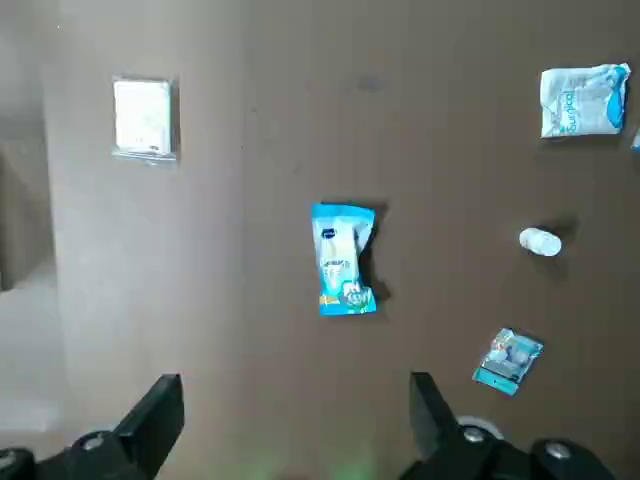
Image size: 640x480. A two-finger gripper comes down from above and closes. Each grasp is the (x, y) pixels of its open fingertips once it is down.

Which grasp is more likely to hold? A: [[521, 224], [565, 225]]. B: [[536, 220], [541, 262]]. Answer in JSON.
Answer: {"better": "B", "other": "slips"}

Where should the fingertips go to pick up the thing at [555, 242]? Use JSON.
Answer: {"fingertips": [[531, 258], [547, 224]]}

